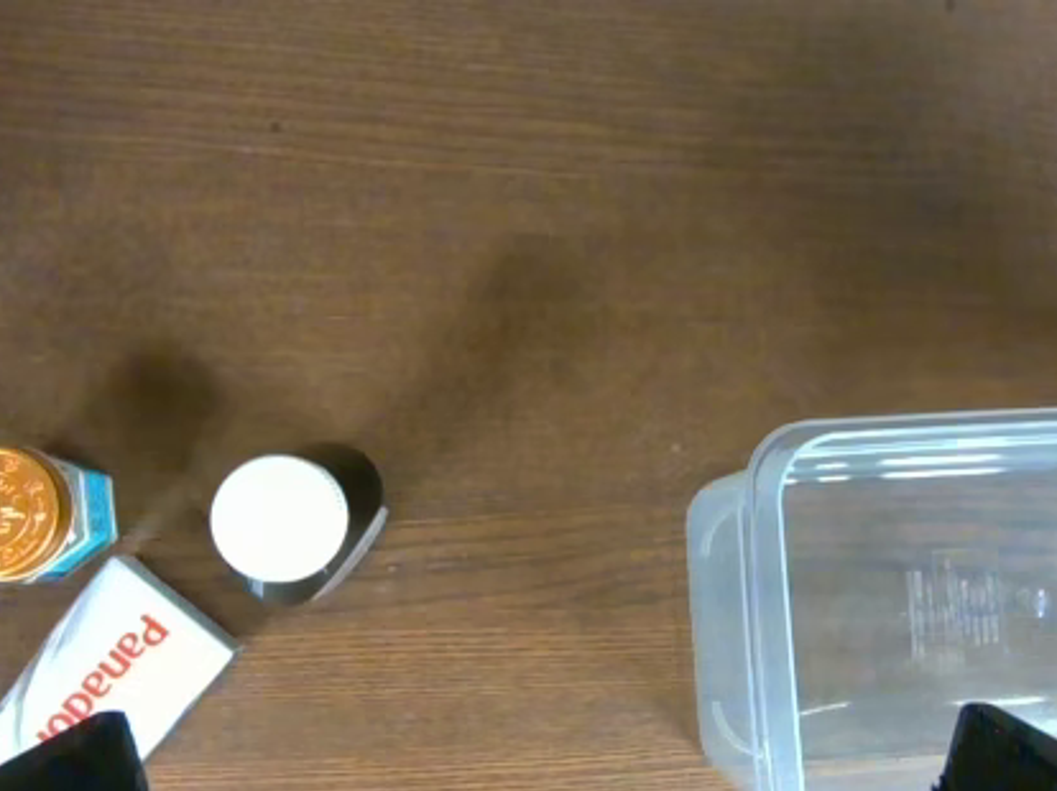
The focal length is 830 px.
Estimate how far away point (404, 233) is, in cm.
32.0
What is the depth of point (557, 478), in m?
0.318
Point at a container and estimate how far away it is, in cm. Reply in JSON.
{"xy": [19, 519], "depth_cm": 23.9}
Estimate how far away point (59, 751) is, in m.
0.081
